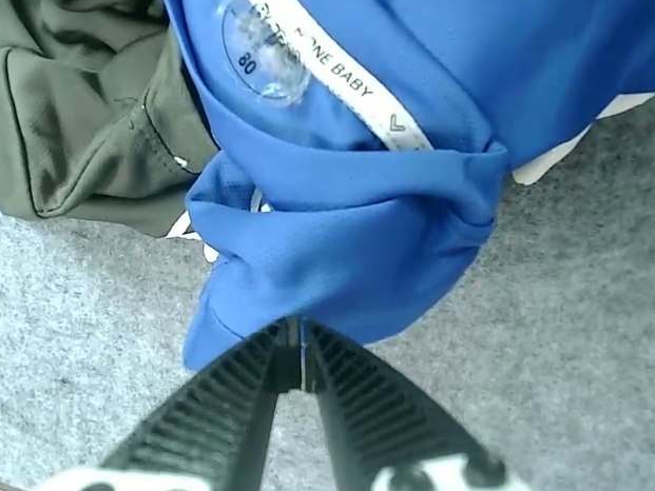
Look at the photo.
Question: Give an estimate of the distance between the white scrap at (540, 168) and the blue shirt at (340, 205).
1) 20 centimeters 2) 14 centimeters 3) 9 centimeters
Answer: 3

Question: Does the camera see the white scrap at (540, 168) from a shorter distance than the blue shirt at (340, 205)?
1) Yes 2) No
Answer: 2

Question: Give me the range from the camera to the spot at (76, 21).
1) 5 centimeters 2) 18 centimeters 3) 34 centimeters 4) 10 centimeters
Answer: 2

